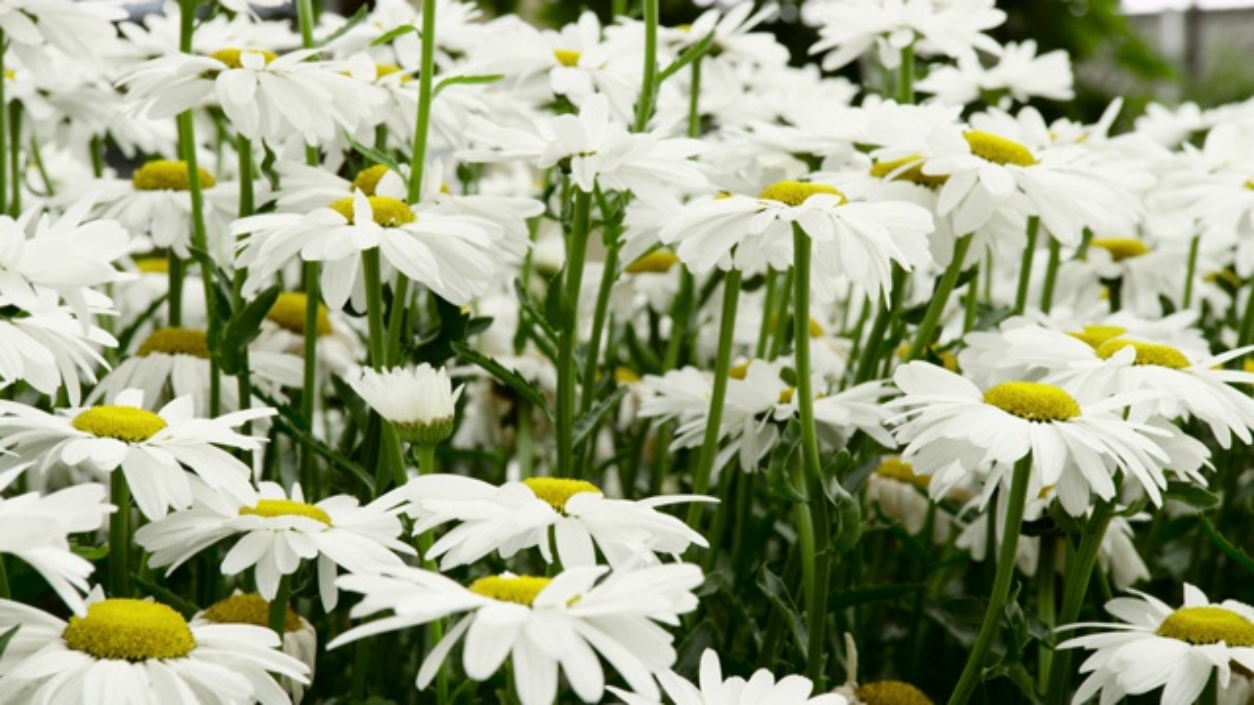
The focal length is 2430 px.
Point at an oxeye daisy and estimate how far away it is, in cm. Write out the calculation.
Pixel: (537, 517)
Endpoints: (404, 510), (702, 537)
Size in the image = √((702 − 404)² + (537 − 510)²) = 299 px
Physical size ≈ 7.3 cm
Distance = focal length × physical size / size in the image = 2430 × 7.3 / 299 = 59.3 cm
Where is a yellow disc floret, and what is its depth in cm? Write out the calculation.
Pixel: (130, 631)
Endpoints: (65, 629), (191, 633)
Size in the image = √((191 − 65)² + (633 − 629)²) = 126 px
Physical size ≈ 2.9 cm
Distance = focal length × physical size / size in the image = 2430 × 2.9 / 126 = 55.9 cm
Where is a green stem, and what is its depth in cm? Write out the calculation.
Pixel: (812, 470)
Endpoints: (796, 224), (819, 690)
Size in the image = √((819 − 796)² + (690 − 224)²) = 467 px
Physical size ≈ 13.1 cm
Distance = focal length × physical size / size in the image = 2430 × 13.1 / 467 = 68.2 cm
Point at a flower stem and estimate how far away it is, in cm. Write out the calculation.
Pixel: (571, 333)
Endpoints: (561, 476), (580, 188)
Size in the image = √((580 − 561)² + (476 − 188)²) = 289 px
Physical size ≈ 8.5 cm
Distance = focal length × physical size / size in the image = 2430 × 8.5 / 289 = 71.5 cm
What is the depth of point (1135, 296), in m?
0.952
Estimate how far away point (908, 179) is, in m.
0.768
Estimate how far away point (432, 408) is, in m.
0.632
